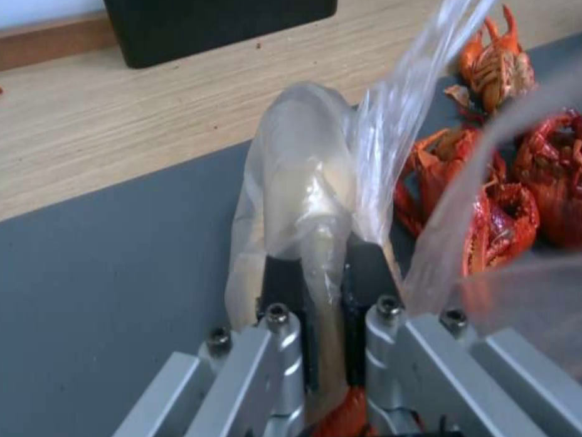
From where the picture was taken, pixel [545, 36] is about 25.8 cm away.
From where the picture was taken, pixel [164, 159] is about 20.2 cm away.
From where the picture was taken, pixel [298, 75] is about 25.3 cm away.
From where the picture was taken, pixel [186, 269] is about 15.2 cm away.
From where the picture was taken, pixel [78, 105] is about 24.6 cm away.
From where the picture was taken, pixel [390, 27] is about 29.2 cm away.
